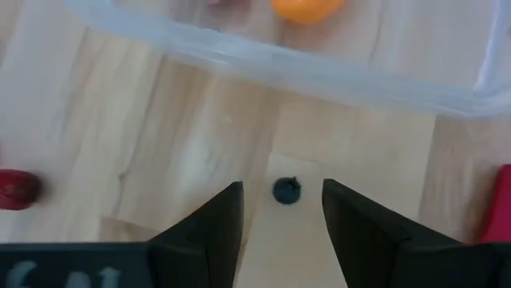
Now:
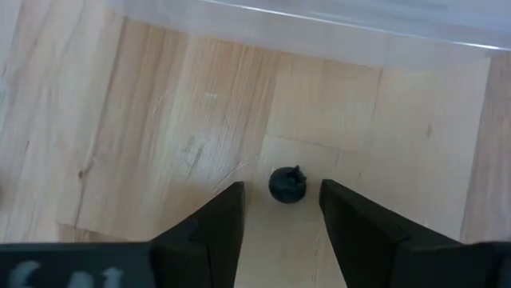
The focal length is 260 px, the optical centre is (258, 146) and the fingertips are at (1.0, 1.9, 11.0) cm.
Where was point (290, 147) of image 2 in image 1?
[289, 162]
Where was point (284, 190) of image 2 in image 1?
[284, 195]
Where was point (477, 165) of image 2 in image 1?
[427, 182]
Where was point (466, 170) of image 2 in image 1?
[420, 186]
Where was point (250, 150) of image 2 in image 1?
[258, 164]
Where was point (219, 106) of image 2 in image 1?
[235, 128]
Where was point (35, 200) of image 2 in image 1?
[81, 197]
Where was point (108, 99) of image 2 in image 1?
[146, 118]
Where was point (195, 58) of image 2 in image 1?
[218, 90]
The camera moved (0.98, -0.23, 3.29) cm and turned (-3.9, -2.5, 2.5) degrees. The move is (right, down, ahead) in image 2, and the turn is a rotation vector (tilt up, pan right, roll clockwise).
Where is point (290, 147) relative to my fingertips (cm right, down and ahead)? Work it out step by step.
Match in image 1: (289, 162)
Lens distortion: small
With the camera's turn undone = (289, 162) rotated by (3.9, 2.5, -2.5) degrees = (301, 143)
Disparity in x = 301 - 290 = 11 px
Pixels from centre = 301 - 258 = 43 px
Depth = (focal length * move right - pixels from centre * move ahead) / disparity = (260 * 0.98 - 43 * 3.29) / 11 = (254.8 - 141.47) / 11 = 113.33 / 11 = 10.3 cm
Right of the camera = (x - centre x) * depth / focal length = (290 - 258) * 10.3 / 260 = 1.3 cm
Down from the camera = (y - centre y) * depth / focal length = (147 - 146) * 10.3 / 260 = 0.0 cm
From the fingertips = (right, down, depth) - fingertips = (1.3, 0.0, 10.3) - (1.0, 1.9, 11.0) = (0.3, -1.9, -0.7) cm
Between the fingers? no
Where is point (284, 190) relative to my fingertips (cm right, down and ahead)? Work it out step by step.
Match in image 1: (284, 195)
Lens distortion: small
With the camera's turn undone = (284, 195) rotated by (3.9, 2.5, -2.5) degrees = (297, 176)
Disparity in y = 176 - 190 = -14 px
Pixels from centre = 176 - 146 = 30 px
Depth = (focal length * move down - pixels from centre * move ahead) / disparity = (260 * (-0.23) - 30 * 3.29) / (-14) = (-59.8 - 98.7) / (-14) = -158.5 / (-14) = 11.3 cm
Right of the camera = (x - centre x) * depth / focal length = (284 - 258) * 11.3 / 260 = 1.1 cm
Down from the camera = (y - centre y) * depth / focal length = (190 - 146) * 11.3 / 260 = 1.9 cm
From the fingertips = (right, down, depth) - fingertips = (1.1, 1.9, 11.3) - (1.0, 1.9, 11.0) = (0.1, 0.0, 0.3) cm
Between the fingers? yes
